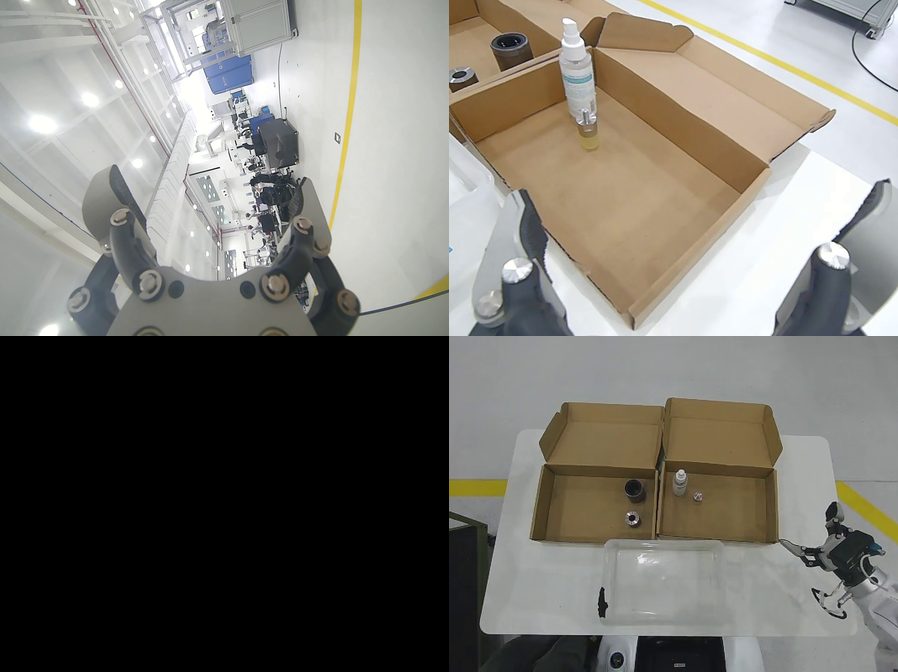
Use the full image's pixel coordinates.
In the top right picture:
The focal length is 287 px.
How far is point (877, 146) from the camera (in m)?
1.487
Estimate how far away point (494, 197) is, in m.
0.255
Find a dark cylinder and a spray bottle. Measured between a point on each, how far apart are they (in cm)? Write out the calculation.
Dark cylinder: pixel (509, 48), depth ≈ 39.7 cm
Spray bottle: pixel (577, 71), depth ≈ 36.1 cm
Offset across the image ≈ 12.1 cm
Depth offset = 39.7 - 36.1 = 3.6 cm
Straight-line distance = √(offset across the image² + depth offset²) = √(12.1² + 3.6²) = 12.6 cm
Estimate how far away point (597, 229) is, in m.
0.325
